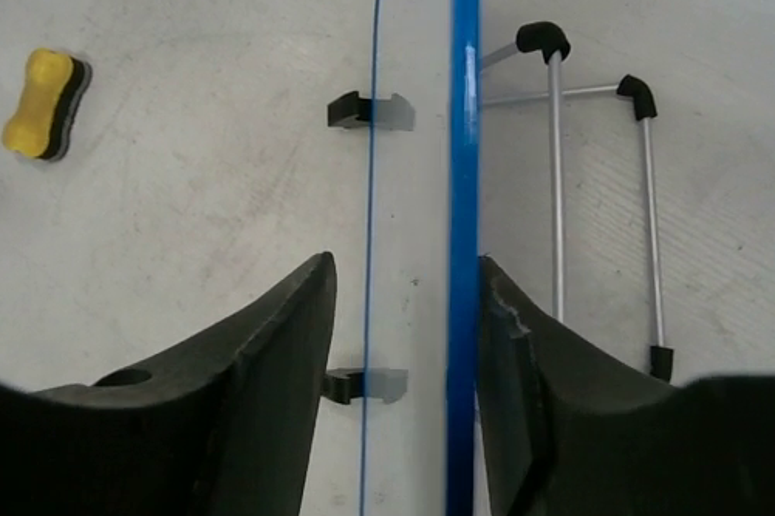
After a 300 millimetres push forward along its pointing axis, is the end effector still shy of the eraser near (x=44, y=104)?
nope

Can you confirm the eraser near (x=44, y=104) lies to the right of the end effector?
nope

